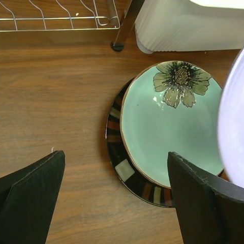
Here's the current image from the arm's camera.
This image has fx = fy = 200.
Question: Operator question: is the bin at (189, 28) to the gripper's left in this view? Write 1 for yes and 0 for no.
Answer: 0

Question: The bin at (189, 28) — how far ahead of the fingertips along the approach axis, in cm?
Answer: roughly 20.8 centimetres

